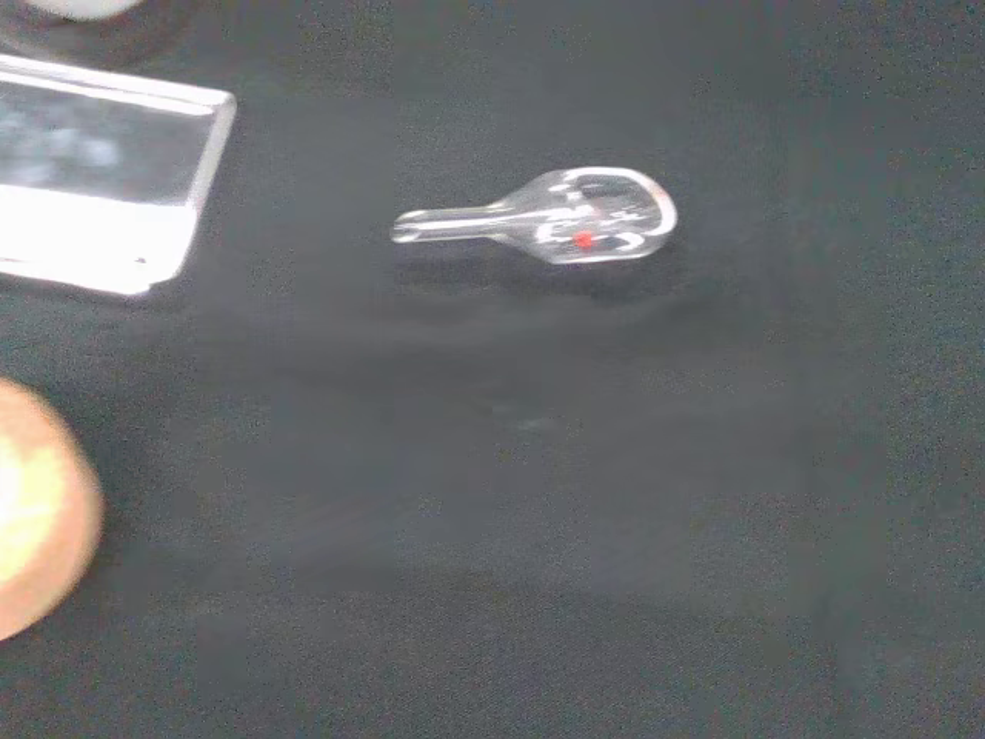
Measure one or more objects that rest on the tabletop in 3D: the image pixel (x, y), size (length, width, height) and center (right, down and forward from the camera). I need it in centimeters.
1. clear glass flask: [576, 214]; [10.8, 2.9, 2.3]; [1.8, -5.7, 36.3] cm

